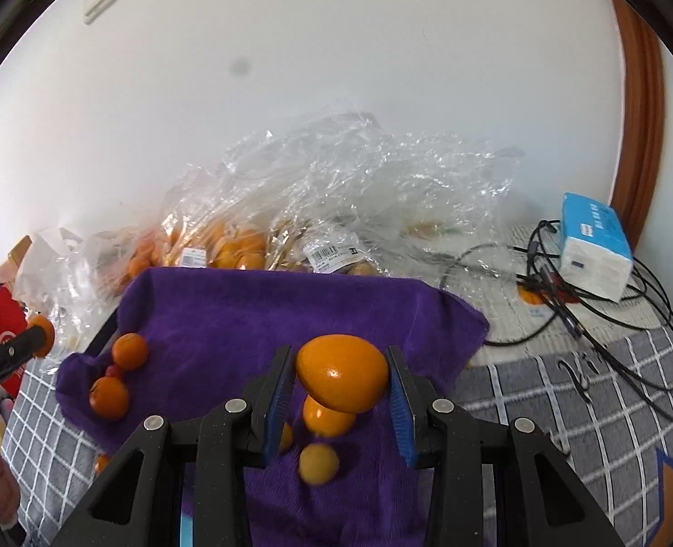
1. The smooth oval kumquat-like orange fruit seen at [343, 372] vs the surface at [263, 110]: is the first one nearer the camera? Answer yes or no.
Yes.
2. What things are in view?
There are orange and yellowish fruits, a purple cloth, clear plastic bags, black cables, a blue and white box, a checked cloth and black gripper jaws.
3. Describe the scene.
A black gripper holds a shiny orange fruit above a purple cloth, where more round fruits are lying. Behind the cloth are clear plastic bags with orange items inside, next to a white wall. Tangled black cables and a blue and white box are on the right.
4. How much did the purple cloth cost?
The photo doesn't show what the purple cloth cost, so I can't tell.
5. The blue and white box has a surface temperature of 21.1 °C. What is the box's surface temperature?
21.1 °C
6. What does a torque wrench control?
How tightly a bolt is turned
